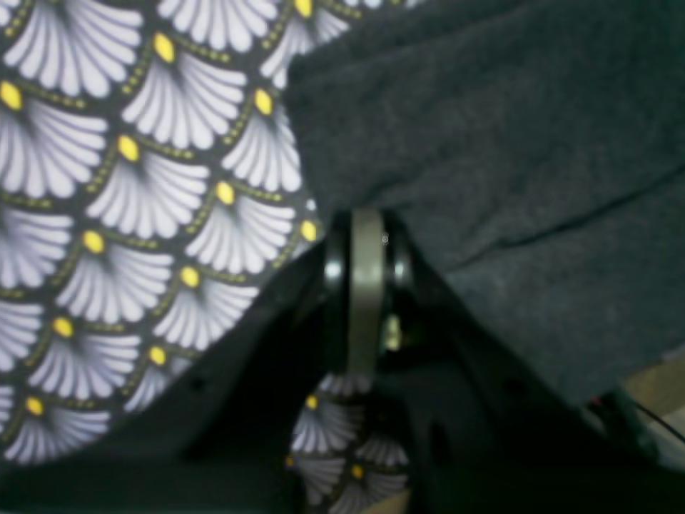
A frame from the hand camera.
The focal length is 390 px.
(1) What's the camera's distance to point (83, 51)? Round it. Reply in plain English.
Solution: In this image, the depth of point (83, 51) is roughly 0.10 m.
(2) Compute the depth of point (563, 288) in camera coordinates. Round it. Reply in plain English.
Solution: The camera sees point (563, 288) at a depth of 0.13 m.
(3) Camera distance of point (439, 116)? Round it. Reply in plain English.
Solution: Along the camera's viewing axis, point (439, 116) is 0.11 m out.
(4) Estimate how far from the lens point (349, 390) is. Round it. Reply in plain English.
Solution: The depth of point (349, 390) is 0.13 m.
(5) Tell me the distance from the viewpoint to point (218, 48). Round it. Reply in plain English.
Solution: The camera sees point (218, 48) at a depth of 0.10 m.
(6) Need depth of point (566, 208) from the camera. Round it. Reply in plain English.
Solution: From where the picture was taken, point (566, 208) is about 0.12 m away.
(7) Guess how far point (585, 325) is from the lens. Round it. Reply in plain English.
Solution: The camera's distance to point (585, 325) comes out to 0.13 m.
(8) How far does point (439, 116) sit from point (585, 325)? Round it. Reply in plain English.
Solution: Measured point to point, point (585, 325) and point (439, 116) are 0.09 m apart.
